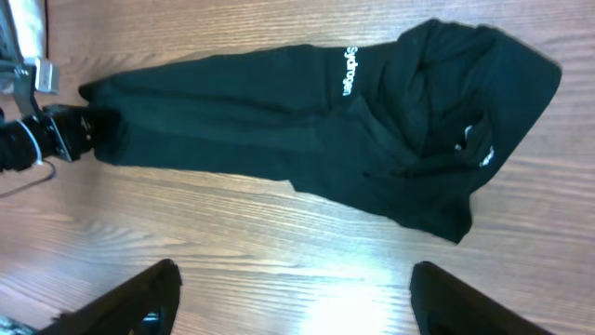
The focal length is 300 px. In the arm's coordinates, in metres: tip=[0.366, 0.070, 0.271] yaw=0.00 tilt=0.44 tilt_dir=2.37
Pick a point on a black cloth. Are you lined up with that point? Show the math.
Black cloth: pixel (344, 120)
Where the gripper would land: (369, 171)
Offset right in the picture ≈ -0.028 m
Offset up in the picture ≈ 0.055 m
Picture right, in the arm's axes = (cos(yaw), sin(yaw)) = (cos(0.00), sin(0.00)) = (1.000, 0.000)
Picture up, in the arm's axes = (-sin(yaw), cos(yaw)) = (0.000, 1.000)
Move = offset right × picture right + offset up × picture up = -0.028 × (1.000, 0.000) + 0.055 × (0.000, 1.000) = (-0.028, 0.055) m
Goal = tip + move = (0.366, 0.070) + (-0.028, 0.055) = (0.338, 0.125) m
Distance to move = √((-0.028)² + 0.055²) = 0.062 m
Lined up (within 0.02 m)? 0.062 ≥ 0.02, so no
